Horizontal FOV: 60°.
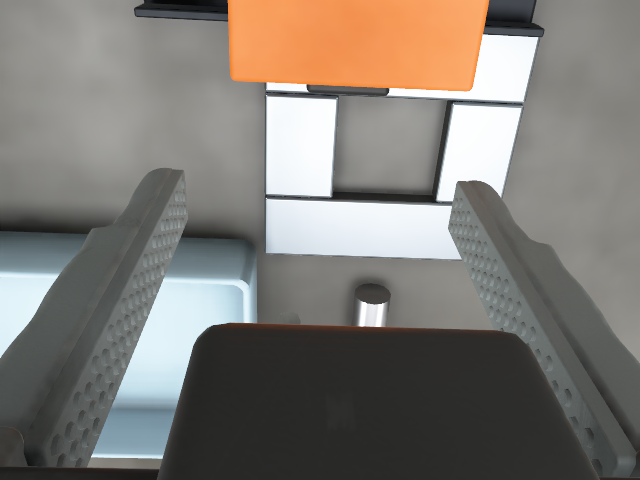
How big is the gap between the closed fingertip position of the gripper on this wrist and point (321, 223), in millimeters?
137

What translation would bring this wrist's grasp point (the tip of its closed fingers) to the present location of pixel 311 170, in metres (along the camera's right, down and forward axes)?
(-0.005, -0.024, 0.122)

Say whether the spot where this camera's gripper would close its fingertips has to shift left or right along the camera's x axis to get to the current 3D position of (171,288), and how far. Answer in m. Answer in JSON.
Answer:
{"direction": "left", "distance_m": 0.090}

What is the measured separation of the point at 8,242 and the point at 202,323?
11.9cm

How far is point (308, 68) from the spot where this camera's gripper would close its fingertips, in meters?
0.044

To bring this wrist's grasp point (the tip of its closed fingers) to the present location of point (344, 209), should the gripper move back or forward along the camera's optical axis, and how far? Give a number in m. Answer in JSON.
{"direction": "forward", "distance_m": 0.133}

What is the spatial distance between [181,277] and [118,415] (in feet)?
0.496

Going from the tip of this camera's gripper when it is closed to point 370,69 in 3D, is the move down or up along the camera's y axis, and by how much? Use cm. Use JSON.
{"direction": "up", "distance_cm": 4.3}

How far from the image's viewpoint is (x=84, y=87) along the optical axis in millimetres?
278

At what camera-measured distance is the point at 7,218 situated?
1.030ft

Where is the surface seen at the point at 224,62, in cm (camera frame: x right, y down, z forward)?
(-4.7, -8.8, 27.3)

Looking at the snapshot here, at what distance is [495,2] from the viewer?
0.828ft

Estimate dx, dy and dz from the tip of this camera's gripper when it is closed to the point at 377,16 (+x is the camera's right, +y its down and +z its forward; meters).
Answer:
(0.018, -0.056, 0.001)

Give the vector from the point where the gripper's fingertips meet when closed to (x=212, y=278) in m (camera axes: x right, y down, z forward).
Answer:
(-0.056, 0.032, 0.116)

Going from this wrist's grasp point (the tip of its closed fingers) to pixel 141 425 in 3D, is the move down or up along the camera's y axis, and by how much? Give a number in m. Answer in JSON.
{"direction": "down", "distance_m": 0.136}

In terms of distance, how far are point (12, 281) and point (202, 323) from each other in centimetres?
11.5

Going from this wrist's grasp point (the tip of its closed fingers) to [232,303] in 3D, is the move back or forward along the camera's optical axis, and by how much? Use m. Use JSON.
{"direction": "forward", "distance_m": 0.173}

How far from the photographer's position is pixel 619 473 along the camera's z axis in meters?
0.080

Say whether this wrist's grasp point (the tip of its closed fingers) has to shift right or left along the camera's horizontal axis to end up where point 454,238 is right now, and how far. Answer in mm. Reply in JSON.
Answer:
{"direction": "right", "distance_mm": 40}

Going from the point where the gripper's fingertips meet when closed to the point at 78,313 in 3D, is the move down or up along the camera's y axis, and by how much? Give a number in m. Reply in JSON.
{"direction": "down", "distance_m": 0.026}
